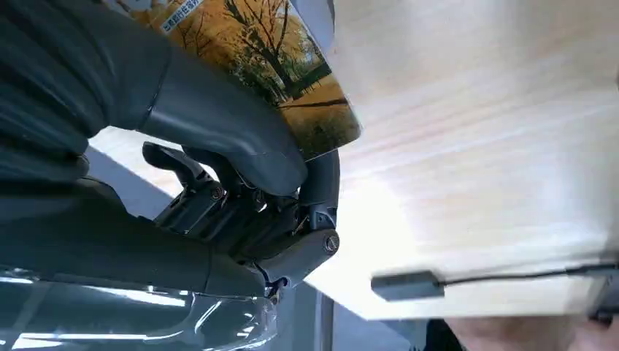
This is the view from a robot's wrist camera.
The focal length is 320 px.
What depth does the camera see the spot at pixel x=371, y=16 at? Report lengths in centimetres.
11
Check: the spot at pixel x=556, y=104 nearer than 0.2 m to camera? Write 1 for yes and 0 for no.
1
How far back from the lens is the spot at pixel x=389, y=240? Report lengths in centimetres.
28
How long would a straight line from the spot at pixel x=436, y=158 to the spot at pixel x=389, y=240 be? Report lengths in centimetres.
13
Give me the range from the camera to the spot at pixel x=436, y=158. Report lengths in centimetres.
17
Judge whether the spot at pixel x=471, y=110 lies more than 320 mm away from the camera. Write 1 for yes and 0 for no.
0
